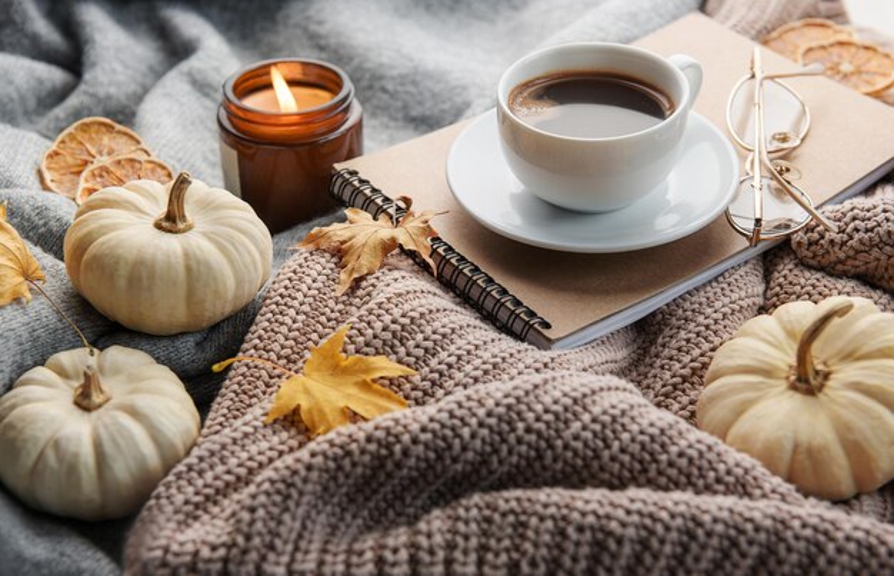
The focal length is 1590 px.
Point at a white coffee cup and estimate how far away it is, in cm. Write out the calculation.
Position in the image: (597, 155)
Opposite edges: (510, 169), (700, 85)
Apparent span = sqrt((700 - 510)^2 + (169 - 85)^2) = 208 px
True span ≈ 10.3 cm
Distance = focal length * true span / apparent span = 1590 * 10.3 / 208 = 78.7 cm
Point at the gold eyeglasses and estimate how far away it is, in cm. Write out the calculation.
Position in the image: (767, 150)
Opposite edges: (759, 47), (773, 239)
Apparent span = sqrt((773 - 759)^2 + (239 - 47)^2) = 193 px
True span ≈ 10.3 cm
Distance = focal length * true span / apparent span = 1590 * 10.3 / 193 = 84.9 cm
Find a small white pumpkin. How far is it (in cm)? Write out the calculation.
Position in the image: (167, 255)
Opposite edges: (64, 252), (272, 257)
Apparent span = sqrt((272 - 64)^2 + (257 - 252)^2) = 208 px
True span ≈ 9.9 cm
Distance = focal length * true span / apparent span = 1590 * 9.9 / 208 = 75.7 cm
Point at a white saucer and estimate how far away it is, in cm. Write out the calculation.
Position in the image: (593, 230)
Opposite edges: (453, 193), (730, 196)
Apparent span = sqrt((730 - 453)^2 + (196 - 193)^2) = 277 px
True span ≈ 14.3 cm
Distance = focal length * true span / apparent span = 1590 * 14.3 / 277 = 82.1 cm
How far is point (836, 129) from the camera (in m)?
0.887
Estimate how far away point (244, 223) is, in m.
0.776
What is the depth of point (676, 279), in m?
0.791
